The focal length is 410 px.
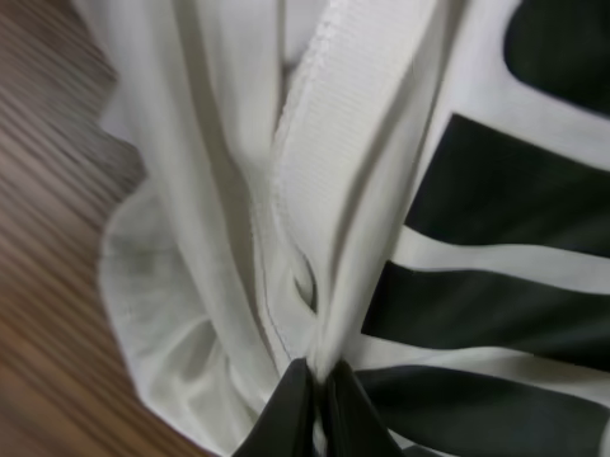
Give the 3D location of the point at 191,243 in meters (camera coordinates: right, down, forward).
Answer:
(-0.038, 0.005, 0.142)

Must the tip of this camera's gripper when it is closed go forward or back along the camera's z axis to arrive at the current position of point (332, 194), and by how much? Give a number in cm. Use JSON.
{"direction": "forward", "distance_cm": 3.5}

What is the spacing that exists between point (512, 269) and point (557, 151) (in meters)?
0.041

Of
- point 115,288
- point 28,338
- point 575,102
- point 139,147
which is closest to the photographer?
point 575,102

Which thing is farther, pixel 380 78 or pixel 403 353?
pixel 403 353

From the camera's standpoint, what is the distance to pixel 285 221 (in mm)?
133

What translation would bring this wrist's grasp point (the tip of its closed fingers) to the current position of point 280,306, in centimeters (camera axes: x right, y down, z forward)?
(-1.3, -0.8, 4.4)

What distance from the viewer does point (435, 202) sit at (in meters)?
0.131

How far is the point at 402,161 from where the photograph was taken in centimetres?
12.8

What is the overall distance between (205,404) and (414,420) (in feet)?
0.270

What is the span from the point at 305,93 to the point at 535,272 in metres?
0.097

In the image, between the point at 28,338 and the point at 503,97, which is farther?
the point at 28,338

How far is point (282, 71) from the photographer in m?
0.127

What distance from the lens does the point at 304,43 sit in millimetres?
124

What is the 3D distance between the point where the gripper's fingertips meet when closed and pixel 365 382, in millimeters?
66

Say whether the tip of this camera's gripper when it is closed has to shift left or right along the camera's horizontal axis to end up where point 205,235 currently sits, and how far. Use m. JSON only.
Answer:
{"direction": "left", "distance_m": 0.038}

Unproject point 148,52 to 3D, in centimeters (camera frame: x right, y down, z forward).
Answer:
(-4.8, -5.4, 12.8)

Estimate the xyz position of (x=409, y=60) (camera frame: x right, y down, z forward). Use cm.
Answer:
(3.0, -4.9, 11.8)

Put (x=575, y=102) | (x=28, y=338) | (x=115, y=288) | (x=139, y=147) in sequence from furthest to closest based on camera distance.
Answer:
(x=28, y=338), (x=115, y=288), (x=139, y=147), (x=575, y=102)

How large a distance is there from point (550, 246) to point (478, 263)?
0.025m

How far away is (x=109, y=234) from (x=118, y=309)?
3.0 centimetres

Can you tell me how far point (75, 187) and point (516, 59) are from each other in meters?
0.157

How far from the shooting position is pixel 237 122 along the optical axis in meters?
0.132

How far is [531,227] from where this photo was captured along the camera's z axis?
5.20 inches

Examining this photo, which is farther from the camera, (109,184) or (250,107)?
(109,184)

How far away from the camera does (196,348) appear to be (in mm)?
162

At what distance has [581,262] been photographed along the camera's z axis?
0.440 feet
